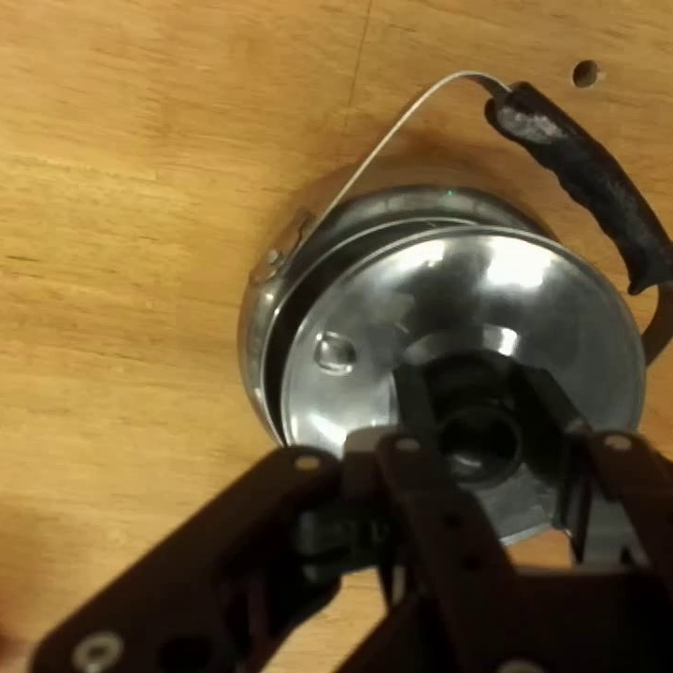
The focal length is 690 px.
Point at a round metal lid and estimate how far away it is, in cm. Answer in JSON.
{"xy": [469, 288], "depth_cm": 16.9}
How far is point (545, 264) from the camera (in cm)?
16.7
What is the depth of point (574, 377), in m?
0.18
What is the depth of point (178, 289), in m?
0.26
